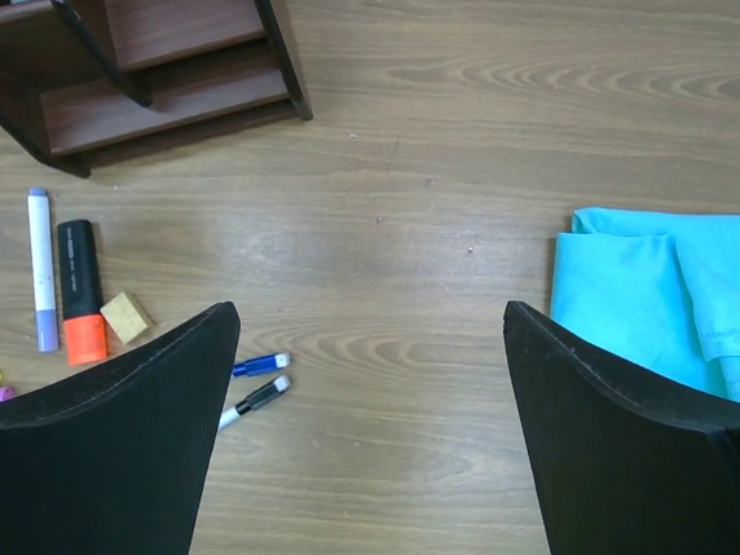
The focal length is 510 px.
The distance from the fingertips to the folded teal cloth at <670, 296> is 10.7 in.
